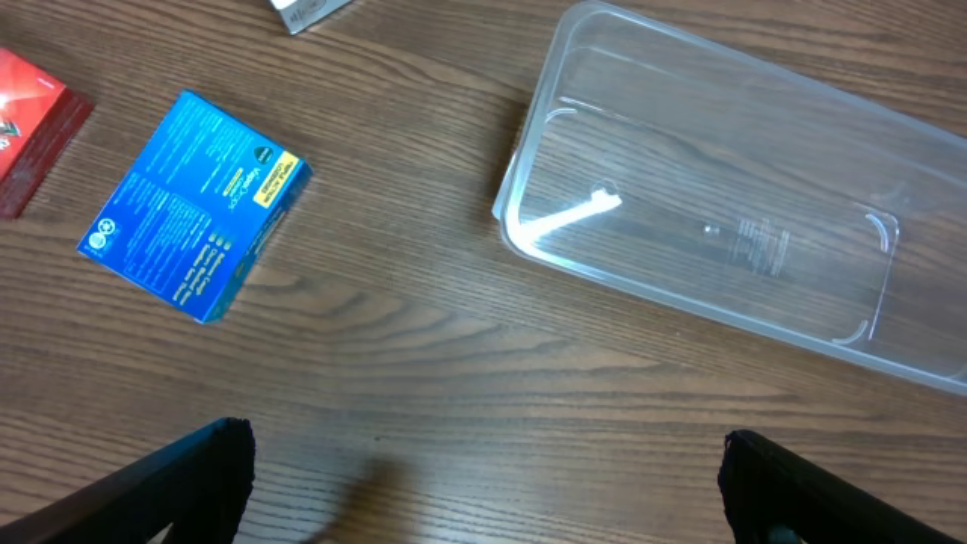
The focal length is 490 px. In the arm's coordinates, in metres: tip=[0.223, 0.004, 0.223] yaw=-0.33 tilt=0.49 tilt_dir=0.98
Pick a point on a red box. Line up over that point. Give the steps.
Red box: pixel (46, 111)
Where the gripper would land: (435, 329)
Gap right in the image: about -0.219 m
Gap up in the image: about 0.125 m
Image right, in the arm's axes = (cos(yaw), sin(yaw)) = (cos(-0.33), sin(-0.33)) = (0.946, -0.324)
Image up, in the arm's axes = (-sin(yaw), cos(yaw)) = (0.324, 0.946)
Move = gap right * image right + gap up * image up = -0.219 * (0.946, -0.324) + 0.125 * (0.324, 0.946) = (-0.167, 0.189) m
Target = tip + move = (0.223, 0.004) + (-0.167, 0.189) = (0.056, 0.193) m
Length of the move = sqrt((-0.167)^2 + 0.189^2) = 0.252 m
Lined up before moving (within 0.02 m)? 0.252 >= 0.02, so no
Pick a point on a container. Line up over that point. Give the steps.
Container: pixel (719, 188)
Where the gripper would land: (435, 329)
Gap right in the image: about 0.203 m
Gap up in the image: about 0.100 m
Image right, in the arm's axes = (cos(yaw), sin(yaw)) = (cos(-0.33), sin(-0.33)) = (0.946, -0.324)
Image up, in the arm's axes = (-sin(yaw), cos(yaw)) = (0.324, 0.946)
Move = gap right * image right + gap up * image up = 0.203 * (0.946, -0.324) + 0.100 * (0.324, 0.946) = (0.224, 0.029) m
Target = tip + move = (0.223, 0.004) + (0.224, 0.029) = (0.447, 0.033) m
Length of the move = sqrt(0.224^2 + 0.029^2) = 0.226 m
Lined up before moving (within 0.02 m)? 0.226 >= 0.02, so no
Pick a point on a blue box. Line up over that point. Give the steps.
Blue box: pixel (213, 183)
Where the gripper would land: (435, 329)
Gap right in the image: about -0.129 m
Gap up in the image: about 0.087 m
Image right, in the arm's axes = (cos(yaw), sin(yaw)) = (cos(-0.33), sin(-0.33)) = (0.946, -0.324)
Image up, in the arm's axes = (-sin(yaw), cos(yaw)) = (0.324, 0.946)
Move = gap right * image right + gap up * image up = -0.129 * (0.946, -0.324) + 0.087 * (0.324, 0.946) = (-0.094, 0.124) m
Target = tip + move = (0.223, 0.004) + (-0.094, 0.124) = (0.129, 0.128) m
Length of the move = sqrt((-0.094)^2 + 0.124^2) = 0.156 m
Lined up before moving (within 0.02 m)? 0.156 >= 0.02, so no
